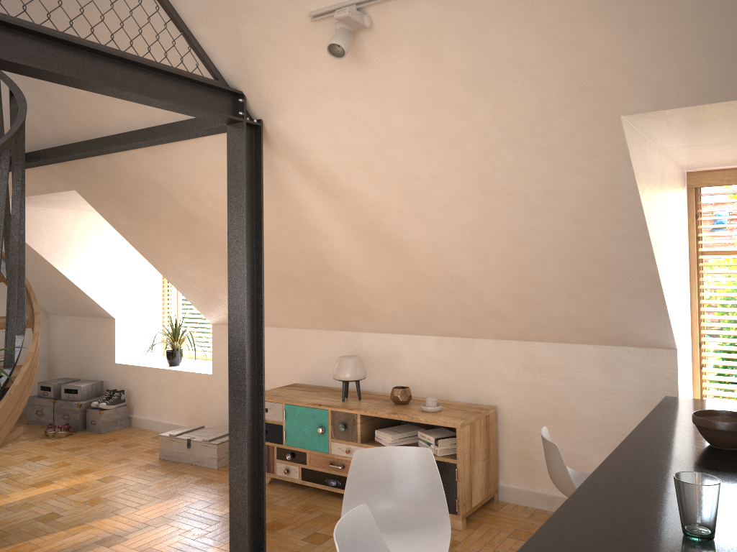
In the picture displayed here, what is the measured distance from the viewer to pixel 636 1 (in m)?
2.24

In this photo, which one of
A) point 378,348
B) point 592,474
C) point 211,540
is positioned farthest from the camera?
point 378,348

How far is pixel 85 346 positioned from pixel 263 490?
4.41 metres

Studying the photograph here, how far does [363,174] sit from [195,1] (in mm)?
1195

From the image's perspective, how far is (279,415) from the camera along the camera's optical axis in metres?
4.62

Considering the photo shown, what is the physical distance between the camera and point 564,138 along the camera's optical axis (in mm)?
2817

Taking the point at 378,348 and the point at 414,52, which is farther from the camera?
the point at 378,348

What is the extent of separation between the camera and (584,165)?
290cm

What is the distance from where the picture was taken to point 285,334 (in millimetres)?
5379

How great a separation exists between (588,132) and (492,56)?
1.77 ft

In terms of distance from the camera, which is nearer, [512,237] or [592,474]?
[592,474]

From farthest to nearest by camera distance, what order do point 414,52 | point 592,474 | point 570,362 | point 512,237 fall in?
point 570,362, point 512,237, point 414,52, point 592,474

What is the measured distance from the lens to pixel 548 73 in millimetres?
2593

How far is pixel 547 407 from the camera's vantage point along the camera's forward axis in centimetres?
413

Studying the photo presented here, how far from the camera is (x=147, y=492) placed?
453 cm

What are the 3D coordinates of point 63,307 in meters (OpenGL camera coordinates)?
(-3.33, -0.64, -6.98)

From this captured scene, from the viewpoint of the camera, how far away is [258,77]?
319 cm

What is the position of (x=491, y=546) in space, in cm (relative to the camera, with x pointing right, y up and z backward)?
(69, -168, -359)

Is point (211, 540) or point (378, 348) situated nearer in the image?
point (211, 540)

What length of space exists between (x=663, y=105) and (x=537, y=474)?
262 cm

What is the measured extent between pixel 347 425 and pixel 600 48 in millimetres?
2877

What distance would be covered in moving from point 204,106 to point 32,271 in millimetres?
4289

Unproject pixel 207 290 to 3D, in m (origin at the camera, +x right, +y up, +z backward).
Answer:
(-1.35, -0.35, -5.35)
